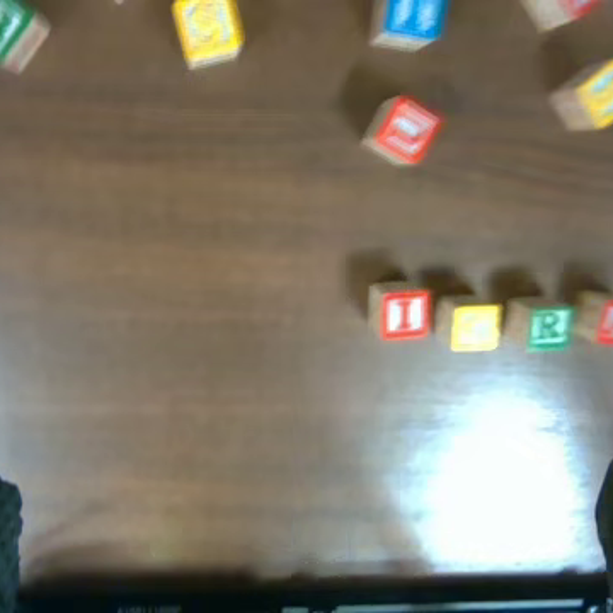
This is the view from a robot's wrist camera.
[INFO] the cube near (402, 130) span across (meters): 0.035
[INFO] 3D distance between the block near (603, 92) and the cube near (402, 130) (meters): 0.126
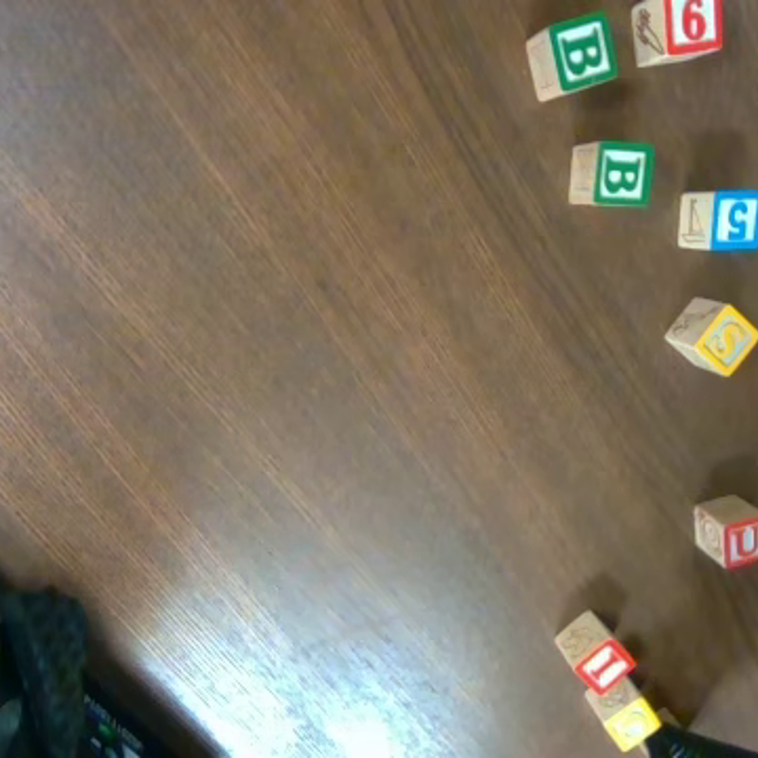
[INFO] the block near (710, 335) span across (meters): 0.040
